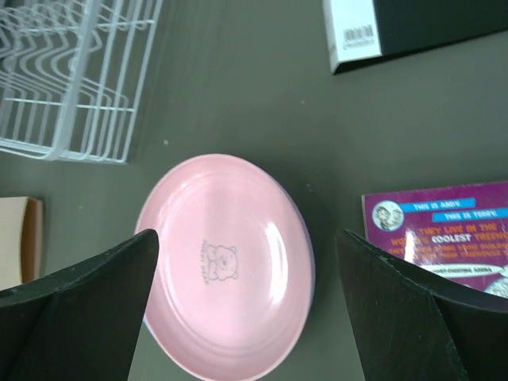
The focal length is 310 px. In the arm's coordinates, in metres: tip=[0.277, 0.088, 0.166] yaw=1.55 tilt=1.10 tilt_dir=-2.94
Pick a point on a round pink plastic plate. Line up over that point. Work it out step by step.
Round pink plastic plate: pixel (230, 299)
Going straight down, the gripper lands at: (302, 241)
Error right in the picture ≈ -0.080 m
Error up in the picture ≈ -0.054 m
Picture right, in the arm's axes = (cos(yaw), sin(yaw)) = (cos(1.55), sin(1.55)) = (0.021, 1.000)
Picture up, in the arm's axes = (-sin(yaw), cos(yaw)) = (-1.000, 0.021)
Move = error right * picture right + error up * picture up = -0.080 * (0.021, 1.000) + (-0.054) * (-1.000, 0.021) = (0.052, -0.081) m
New position = tip + move = (0.277, 0.088) + (0.052, -0.081) = (0.329, 0.007) m
Length of the move = sqrt(0.052^2 + (-0.081)^2) = 0.096 m
Lined up to begin with (within 0.02 m)? 0.096 >= 0.02, so no
